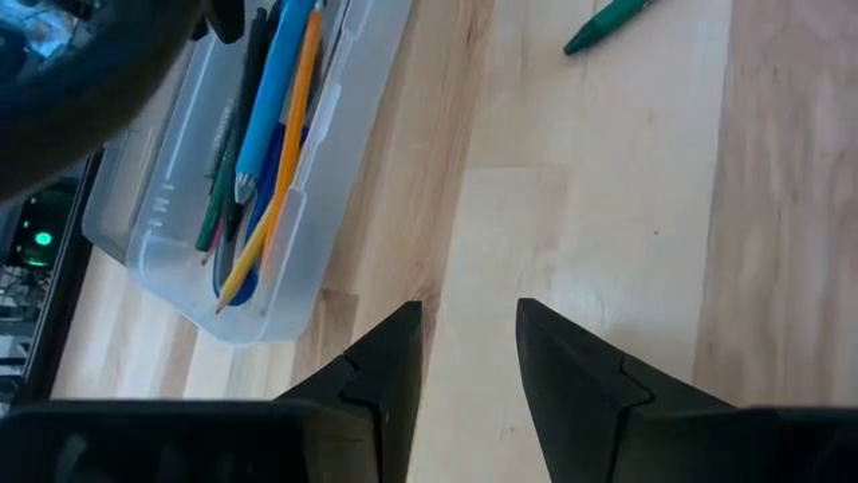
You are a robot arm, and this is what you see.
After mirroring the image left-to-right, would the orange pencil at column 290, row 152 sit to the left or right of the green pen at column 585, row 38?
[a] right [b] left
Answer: [a] right
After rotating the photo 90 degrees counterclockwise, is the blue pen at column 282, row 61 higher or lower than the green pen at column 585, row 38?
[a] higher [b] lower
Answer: [b] lower
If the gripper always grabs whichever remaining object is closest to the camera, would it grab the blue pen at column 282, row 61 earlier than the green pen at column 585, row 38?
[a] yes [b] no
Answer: [b] no
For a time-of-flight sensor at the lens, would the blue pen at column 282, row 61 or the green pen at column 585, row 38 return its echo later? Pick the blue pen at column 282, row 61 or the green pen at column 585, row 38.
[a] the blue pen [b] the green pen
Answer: [a] the blue pen
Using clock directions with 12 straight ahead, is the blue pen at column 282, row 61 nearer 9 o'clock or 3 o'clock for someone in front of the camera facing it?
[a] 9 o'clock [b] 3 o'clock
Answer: [b] 3 o'clock
